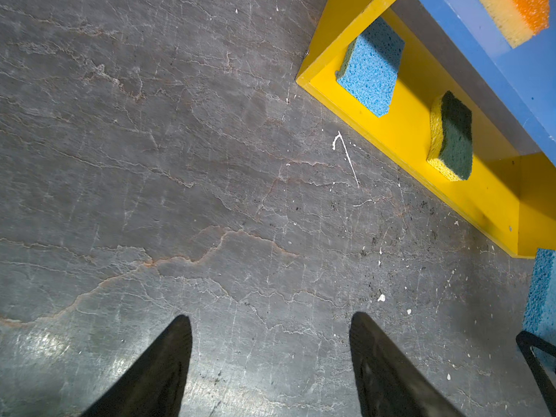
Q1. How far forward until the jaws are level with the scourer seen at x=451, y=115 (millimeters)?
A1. 298

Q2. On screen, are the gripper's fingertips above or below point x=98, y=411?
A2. above

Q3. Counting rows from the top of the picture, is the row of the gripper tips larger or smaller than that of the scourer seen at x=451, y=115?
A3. larger

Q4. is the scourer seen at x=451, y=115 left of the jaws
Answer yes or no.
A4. no

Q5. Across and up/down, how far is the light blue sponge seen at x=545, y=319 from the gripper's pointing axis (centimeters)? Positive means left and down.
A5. -31.4, 15.8

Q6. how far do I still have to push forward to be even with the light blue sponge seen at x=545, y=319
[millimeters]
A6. 121

